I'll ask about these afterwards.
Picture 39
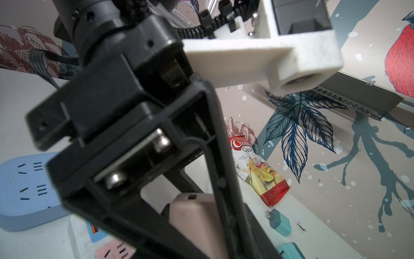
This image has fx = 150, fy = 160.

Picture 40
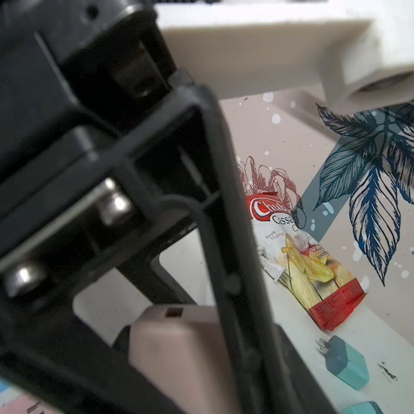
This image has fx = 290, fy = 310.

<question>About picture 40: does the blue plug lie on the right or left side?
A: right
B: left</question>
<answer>A</answer>
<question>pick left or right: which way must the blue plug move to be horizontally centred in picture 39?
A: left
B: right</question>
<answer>A</answer>
